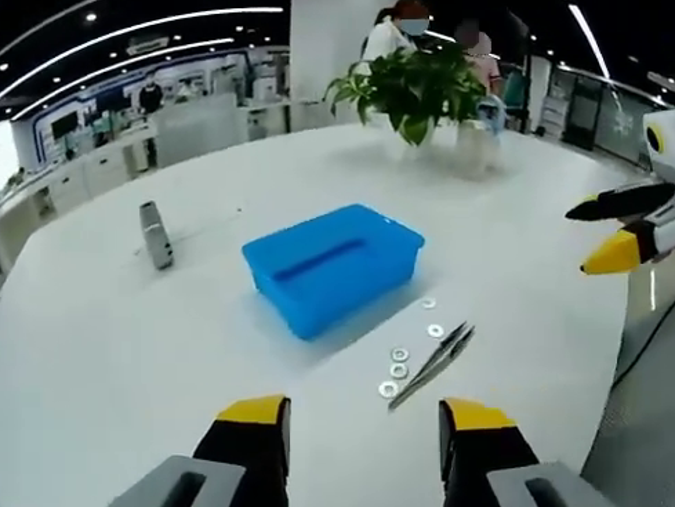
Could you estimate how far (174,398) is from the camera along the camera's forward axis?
0.695 ft

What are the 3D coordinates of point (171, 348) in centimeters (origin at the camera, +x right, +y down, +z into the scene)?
(-17.6, 9.8, 25.9)

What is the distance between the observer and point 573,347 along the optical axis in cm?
22.4

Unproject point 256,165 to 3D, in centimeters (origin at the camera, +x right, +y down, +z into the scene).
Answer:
(-22.2, -23.5, 73.8)

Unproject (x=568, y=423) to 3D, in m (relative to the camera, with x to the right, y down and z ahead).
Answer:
(0.195, 0.149, 0.160)

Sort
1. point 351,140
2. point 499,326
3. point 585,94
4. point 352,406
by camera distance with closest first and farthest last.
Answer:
point 352,406 → point 499,326 → point 351,140 → point 585,94

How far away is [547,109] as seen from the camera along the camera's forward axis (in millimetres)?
4132

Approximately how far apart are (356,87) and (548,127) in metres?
5.887

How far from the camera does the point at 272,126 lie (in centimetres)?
334.3

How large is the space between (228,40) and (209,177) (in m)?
4.800

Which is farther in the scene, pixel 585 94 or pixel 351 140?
pixel 585 94

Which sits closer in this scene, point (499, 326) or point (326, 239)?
point (499, 326)

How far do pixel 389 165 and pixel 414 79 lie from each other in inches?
8.96

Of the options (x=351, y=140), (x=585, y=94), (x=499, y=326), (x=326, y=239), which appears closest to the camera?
(x=499, y=326)

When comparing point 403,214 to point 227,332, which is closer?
point 227,332

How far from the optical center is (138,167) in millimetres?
2207

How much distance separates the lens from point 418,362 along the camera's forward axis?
241 mm

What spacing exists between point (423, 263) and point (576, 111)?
6.188 metres

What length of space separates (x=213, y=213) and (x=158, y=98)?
4.530 meters

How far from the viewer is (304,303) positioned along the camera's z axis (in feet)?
0.781

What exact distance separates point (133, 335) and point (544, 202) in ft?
2.558

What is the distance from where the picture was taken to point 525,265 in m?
0.345

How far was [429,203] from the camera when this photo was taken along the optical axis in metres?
0.507
